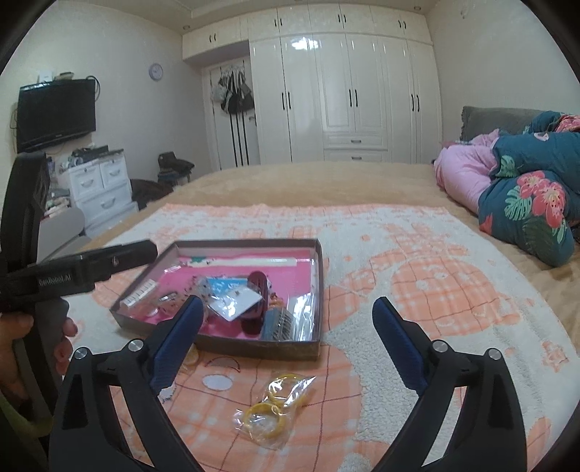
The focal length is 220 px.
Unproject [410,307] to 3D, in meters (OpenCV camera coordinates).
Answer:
(0.170, 0.095, 0.265)

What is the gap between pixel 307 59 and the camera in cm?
203.2

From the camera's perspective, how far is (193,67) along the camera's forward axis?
240.3cm

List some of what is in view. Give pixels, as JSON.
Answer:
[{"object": "TV", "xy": [56, 113]}]

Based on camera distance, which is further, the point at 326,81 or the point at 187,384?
the point at 326,81

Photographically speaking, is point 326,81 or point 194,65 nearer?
point 326,81

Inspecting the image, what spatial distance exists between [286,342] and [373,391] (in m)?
0.104

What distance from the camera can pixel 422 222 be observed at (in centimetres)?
51.6

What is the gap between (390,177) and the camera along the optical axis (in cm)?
107.7

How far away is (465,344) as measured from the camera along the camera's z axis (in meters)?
0.186

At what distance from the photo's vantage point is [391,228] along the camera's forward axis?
49.0cm

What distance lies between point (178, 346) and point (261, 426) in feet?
0.481

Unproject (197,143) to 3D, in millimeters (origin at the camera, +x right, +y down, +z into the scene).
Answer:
(-1349, -1419, 2913)

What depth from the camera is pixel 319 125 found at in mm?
2404

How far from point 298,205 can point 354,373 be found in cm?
56.0

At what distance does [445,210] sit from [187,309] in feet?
2.491

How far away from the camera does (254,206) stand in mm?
685

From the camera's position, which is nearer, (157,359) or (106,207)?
(157,359)
